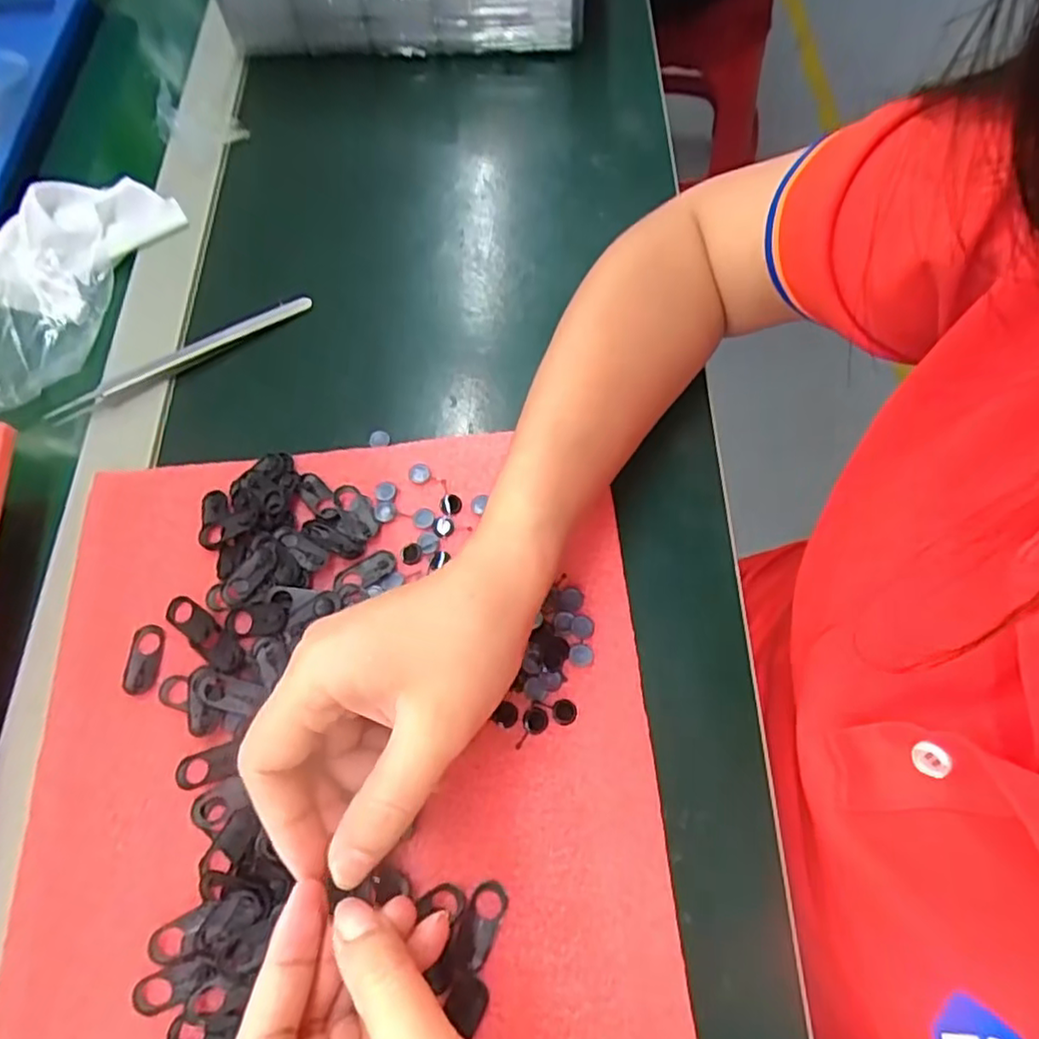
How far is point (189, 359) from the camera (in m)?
0.390
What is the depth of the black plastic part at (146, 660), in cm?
31.3
